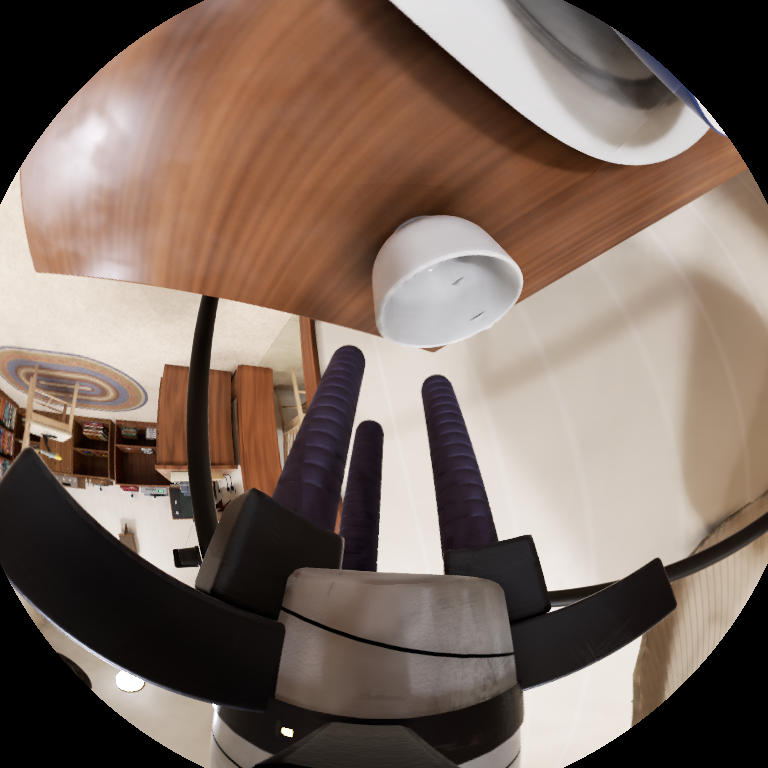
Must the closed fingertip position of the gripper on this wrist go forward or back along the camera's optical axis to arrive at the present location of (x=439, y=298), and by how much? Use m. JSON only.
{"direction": "forward", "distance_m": 0.039}

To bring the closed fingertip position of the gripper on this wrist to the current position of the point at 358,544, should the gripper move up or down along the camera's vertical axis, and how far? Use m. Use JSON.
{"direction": "down", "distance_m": 0.057}

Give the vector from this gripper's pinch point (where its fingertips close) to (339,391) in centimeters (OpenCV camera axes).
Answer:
(-1.6, 0.0, -5.4)

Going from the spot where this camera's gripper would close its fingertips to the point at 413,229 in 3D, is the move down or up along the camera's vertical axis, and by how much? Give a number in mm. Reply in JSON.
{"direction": "up", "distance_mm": 79}

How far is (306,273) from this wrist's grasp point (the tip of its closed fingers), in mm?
100

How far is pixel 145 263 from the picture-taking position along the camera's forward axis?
0.327ft

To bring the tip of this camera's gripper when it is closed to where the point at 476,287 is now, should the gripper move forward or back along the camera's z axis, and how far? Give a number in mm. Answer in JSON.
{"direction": "forward", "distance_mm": 22}

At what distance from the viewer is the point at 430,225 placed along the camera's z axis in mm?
106

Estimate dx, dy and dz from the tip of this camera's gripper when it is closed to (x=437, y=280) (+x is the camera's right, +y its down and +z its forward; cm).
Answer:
(3.9, -7.9, 3.5)

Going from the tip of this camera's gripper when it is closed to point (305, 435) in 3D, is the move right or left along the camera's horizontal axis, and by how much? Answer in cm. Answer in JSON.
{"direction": "left", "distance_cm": 2.3}

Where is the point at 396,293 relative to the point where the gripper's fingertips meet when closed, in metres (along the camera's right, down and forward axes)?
(0.008, -0.066, 0.029)

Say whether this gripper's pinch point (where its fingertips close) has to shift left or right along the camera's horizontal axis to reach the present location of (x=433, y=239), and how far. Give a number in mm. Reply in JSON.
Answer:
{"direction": "right", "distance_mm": 22}

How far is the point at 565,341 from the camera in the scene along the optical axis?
1.005ft

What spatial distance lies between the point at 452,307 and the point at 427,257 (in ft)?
0.276

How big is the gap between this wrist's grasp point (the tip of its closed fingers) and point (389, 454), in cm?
43.1

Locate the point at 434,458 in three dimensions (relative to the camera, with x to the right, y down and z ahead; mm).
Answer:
(18, 27, 87)

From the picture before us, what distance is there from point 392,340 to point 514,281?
0.082m

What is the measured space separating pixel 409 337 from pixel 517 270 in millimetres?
82

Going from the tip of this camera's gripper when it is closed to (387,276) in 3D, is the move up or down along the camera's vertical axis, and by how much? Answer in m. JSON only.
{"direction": "up", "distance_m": 0.054}

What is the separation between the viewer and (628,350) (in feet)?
0.766
